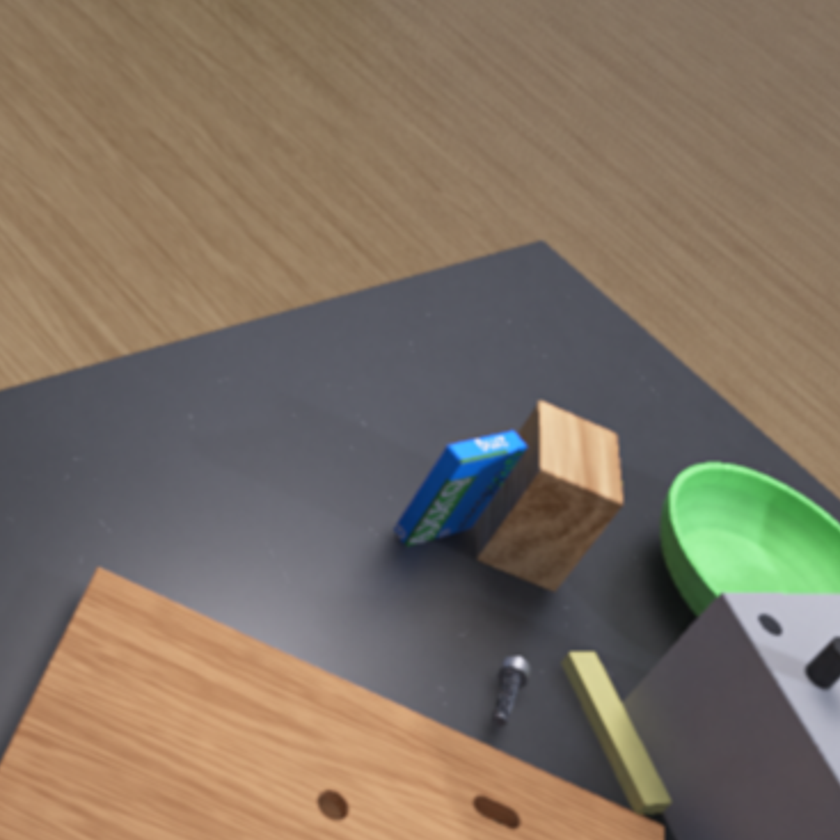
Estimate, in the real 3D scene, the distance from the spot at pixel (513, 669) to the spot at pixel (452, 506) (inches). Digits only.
3
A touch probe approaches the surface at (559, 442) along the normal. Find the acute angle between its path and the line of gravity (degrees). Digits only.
0
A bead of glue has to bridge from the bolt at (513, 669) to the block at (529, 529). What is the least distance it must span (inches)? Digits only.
2
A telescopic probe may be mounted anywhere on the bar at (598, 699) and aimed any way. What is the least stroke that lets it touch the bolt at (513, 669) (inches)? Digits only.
1
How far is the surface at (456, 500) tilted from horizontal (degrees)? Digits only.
90
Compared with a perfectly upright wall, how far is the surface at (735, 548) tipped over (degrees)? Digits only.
89
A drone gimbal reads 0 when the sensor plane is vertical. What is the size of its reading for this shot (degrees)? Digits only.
34
